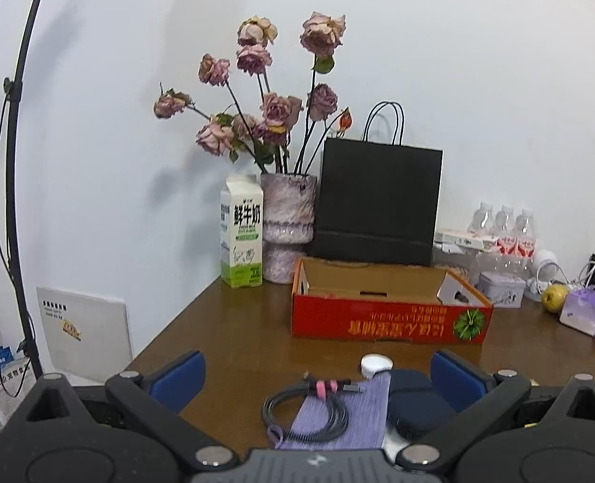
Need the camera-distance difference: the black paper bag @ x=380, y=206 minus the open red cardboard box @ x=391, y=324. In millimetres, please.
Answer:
approximately 209mm
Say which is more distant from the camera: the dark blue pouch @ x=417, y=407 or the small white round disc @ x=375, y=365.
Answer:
the small white round disc
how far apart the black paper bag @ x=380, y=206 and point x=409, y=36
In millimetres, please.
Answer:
approximately 452mm
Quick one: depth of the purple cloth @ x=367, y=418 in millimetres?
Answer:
approximately 318mm
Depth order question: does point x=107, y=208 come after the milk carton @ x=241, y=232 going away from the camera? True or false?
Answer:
true
